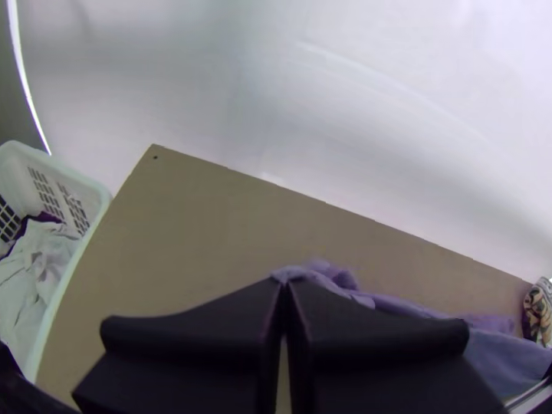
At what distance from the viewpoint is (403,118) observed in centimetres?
33.4

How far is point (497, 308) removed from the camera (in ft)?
1.32

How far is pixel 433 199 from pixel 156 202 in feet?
1.59

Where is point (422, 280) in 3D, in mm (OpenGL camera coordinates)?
(254, -128, -398)

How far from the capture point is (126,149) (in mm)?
488

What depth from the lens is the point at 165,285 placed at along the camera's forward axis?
303mm

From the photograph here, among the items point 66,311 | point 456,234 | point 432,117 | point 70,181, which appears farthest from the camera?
point 456,234

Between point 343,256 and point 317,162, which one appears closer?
point 343,256

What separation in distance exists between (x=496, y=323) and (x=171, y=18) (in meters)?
0.80

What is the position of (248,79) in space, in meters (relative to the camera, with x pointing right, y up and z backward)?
(-0.038, 0.177, -0.336)

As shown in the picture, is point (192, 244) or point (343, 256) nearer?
point (192, 244)

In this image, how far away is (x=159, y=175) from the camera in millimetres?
389

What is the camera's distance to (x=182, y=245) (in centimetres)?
33.8

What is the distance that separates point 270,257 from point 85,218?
38.2cm

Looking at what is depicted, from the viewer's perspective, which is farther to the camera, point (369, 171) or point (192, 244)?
point (369, 171)

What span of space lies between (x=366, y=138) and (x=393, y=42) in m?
0.16

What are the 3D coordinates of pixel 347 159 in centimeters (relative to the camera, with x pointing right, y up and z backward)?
(11.7, 7.9, -41.8)

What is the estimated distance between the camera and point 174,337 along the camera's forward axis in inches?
1.55

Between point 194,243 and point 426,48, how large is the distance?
0.40 metres

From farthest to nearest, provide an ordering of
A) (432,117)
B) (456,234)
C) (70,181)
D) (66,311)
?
(456,234), (70,181), (432,117), (66,311)

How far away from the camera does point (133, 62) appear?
326 millimetres

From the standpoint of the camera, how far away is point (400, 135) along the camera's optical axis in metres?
0.36

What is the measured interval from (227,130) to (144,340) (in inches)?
16.17
